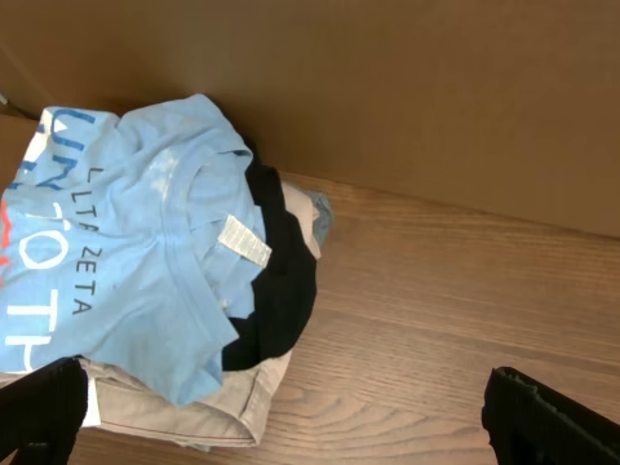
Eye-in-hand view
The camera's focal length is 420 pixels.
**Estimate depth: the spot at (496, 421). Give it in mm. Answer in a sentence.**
The camera sees the spot at (496, 421) at a depth of 93 millimetres.

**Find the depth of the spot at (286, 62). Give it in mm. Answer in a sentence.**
Looking through the camera, the spot at (286, 62) is about 346 millimetres away.

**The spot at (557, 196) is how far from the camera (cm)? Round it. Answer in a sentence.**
The z-distance from the camera to the spot at (557, 196) is 48 centimetres.

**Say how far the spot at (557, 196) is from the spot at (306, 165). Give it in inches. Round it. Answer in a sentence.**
The distance from the spot at (557, 196) to the spot at (306, 165) is 11 inches.

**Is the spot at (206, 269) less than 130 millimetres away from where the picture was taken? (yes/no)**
No.

